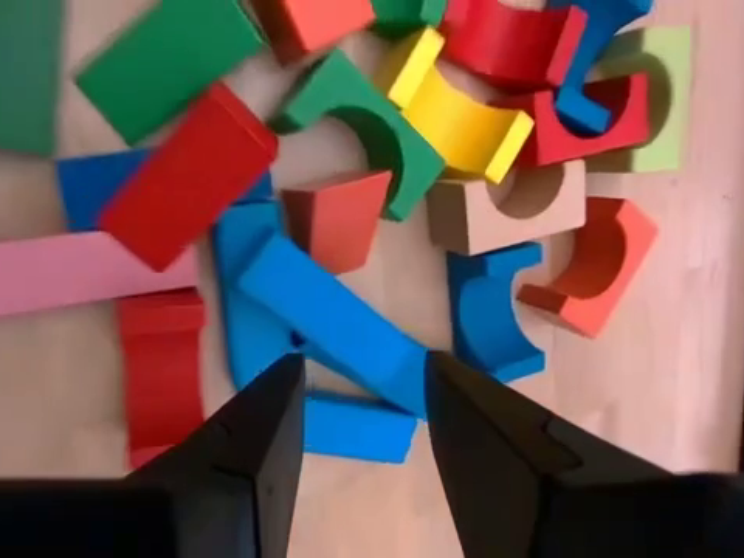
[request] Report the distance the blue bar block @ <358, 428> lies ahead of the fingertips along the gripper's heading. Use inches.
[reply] 3.5
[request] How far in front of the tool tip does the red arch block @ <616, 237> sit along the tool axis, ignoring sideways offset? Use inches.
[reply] 5.1
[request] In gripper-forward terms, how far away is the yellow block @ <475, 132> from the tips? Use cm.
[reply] 12.2
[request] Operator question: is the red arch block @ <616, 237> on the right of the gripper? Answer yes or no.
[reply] Yes
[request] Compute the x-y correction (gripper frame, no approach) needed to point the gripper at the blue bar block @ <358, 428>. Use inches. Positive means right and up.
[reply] +0.3, -3.3
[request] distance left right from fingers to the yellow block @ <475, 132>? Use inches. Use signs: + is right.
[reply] +2.2
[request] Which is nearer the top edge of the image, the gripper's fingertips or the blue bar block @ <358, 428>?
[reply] The gripper's fingertips
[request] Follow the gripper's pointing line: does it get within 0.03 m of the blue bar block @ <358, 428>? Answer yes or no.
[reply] No
